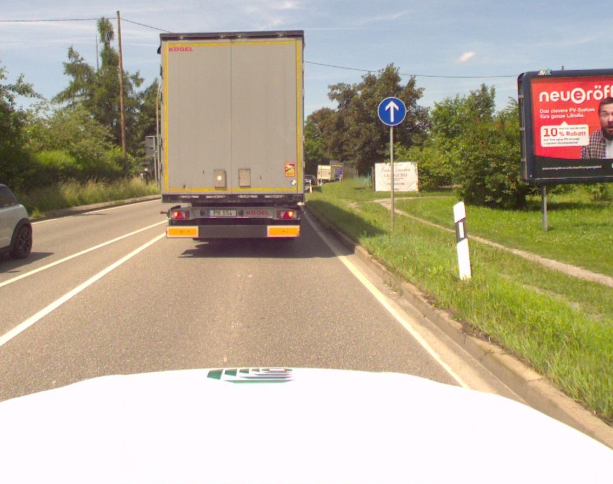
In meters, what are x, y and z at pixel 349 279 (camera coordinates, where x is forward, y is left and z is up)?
(7.71, -0.55, -0.49)

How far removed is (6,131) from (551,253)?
16.8 meters

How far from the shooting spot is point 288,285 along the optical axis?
7.21 metres

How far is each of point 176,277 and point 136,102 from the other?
34123mm

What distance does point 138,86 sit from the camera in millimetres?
40501

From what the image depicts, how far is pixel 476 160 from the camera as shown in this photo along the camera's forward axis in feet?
67.0

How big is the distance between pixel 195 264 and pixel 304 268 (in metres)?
1.83

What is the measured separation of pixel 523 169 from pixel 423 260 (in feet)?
26.3

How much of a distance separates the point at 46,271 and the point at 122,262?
1.31m

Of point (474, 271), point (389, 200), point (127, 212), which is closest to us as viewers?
point (474, 271)

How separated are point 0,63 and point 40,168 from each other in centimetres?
528

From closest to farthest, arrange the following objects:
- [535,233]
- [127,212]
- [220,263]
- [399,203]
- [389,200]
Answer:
[220,263] → [535,233] → [127,212] → [399,203] → [389,200]

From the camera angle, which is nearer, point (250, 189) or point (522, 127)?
point (250, 189)

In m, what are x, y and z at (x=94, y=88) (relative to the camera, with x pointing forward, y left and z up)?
(37.41, 16.35, 11.54)

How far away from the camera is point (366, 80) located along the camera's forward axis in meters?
37.9

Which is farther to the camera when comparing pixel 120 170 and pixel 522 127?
pixel 120 170

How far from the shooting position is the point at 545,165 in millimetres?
13954

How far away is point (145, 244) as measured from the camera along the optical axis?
10972 millimetres

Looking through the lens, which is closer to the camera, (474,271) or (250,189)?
(474,271)

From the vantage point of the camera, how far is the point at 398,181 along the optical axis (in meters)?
32.7

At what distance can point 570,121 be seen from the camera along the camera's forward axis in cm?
1392

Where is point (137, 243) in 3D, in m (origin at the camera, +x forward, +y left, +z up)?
(11.07, 3.72, -0.03)

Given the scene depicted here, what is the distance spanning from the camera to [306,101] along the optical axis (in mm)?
8954
